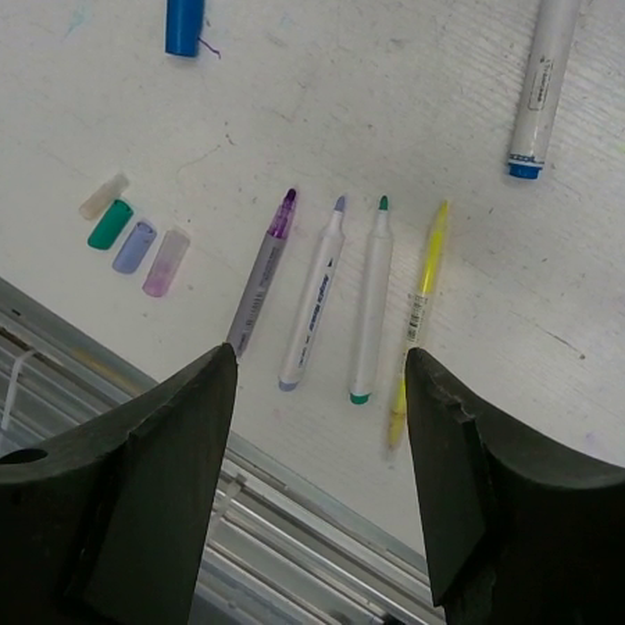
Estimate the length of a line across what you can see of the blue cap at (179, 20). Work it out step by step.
True size: about 1.6 cm
Endpoints: (167, 20), (202, 21)
Size in pixels = sqrt((202 - 167)^2 + (21 - 20)^2) = 35 px
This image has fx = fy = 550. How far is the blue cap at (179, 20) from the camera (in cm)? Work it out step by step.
Distance from the camera = focal length * true size / size in pixels = 550 * 1.6 / 35 = 25.1 cm
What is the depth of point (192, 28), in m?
0.26
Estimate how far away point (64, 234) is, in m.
0.33
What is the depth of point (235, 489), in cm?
35.4
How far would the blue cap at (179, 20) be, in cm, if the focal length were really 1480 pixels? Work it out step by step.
Distance from the camera = focal length * true size / size in pixels = 1480 * 1.6 / 35 = 67.7 cm
